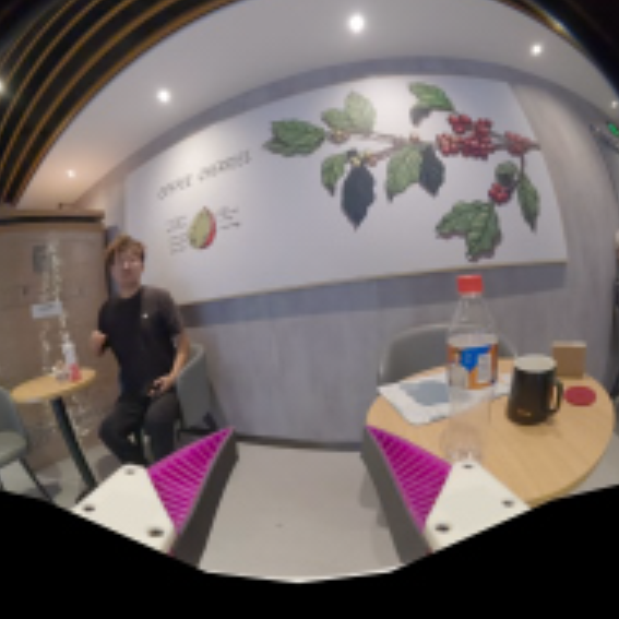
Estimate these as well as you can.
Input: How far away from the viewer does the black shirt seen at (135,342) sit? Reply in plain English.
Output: Looks like 1.21 meters.
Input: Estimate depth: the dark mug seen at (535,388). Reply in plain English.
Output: 0.32 meters from the camera.
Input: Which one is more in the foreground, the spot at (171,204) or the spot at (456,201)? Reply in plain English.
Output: That's the spot at (456,201).
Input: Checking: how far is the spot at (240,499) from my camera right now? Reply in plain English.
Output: Somewhere near 1.25 meters.
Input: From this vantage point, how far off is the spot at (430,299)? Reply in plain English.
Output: It's 1.40 meters away.
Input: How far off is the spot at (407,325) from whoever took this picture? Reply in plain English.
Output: Its depth is about 1.45 meters.
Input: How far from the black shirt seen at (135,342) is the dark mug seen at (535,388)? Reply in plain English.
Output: It comes to 1.49 meters.
